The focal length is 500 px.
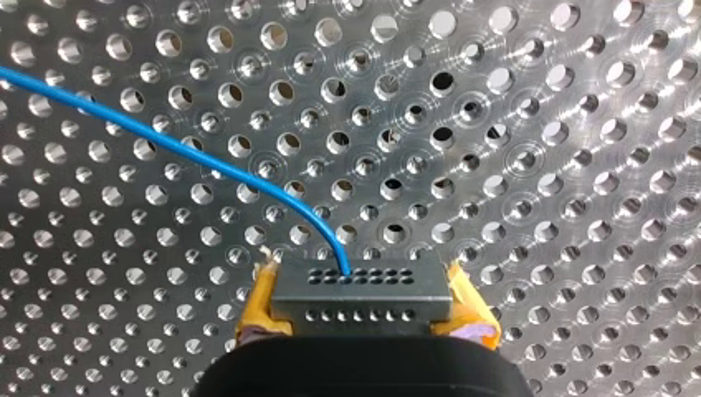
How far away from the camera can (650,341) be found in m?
0.216

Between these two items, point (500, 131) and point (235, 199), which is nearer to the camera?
point (500, 131)

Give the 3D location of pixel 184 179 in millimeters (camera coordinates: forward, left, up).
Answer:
(208, 70, 14)

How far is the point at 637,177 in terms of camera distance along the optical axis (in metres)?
0.187

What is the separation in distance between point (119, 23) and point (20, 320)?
0.163 meters

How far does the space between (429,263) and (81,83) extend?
158 mm

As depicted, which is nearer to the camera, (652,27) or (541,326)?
(652,27)

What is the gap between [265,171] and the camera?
8.05 inches

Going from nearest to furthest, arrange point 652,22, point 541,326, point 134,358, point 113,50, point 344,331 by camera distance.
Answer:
point 344,331
point 652,22
point 113,50
point 541,326
point 134,358

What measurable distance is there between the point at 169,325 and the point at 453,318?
6.90 inches

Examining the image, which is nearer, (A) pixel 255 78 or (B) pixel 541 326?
(A) pixel 255 78

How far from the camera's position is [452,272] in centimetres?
12.9

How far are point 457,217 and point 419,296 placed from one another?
0.315ft

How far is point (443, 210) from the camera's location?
201mm

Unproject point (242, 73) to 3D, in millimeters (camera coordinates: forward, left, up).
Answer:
(187, 42, 52)

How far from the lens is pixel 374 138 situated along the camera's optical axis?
0.192 m

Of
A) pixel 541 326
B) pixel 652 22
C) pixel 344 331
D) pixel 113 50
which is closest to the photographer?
pixel 344 331

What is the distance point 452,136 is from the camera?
0.188 m

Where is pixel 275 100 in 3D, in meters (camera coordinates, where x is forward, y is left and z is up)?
(0.191, 0.030, 0.043)

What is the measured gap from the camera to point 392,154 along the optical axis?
0.194 metres

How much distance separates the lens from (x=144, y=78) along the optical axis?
0.632 feet

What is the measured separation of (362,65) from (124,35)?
0.090 m

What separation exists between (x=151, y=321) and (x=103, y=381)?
0.174ft
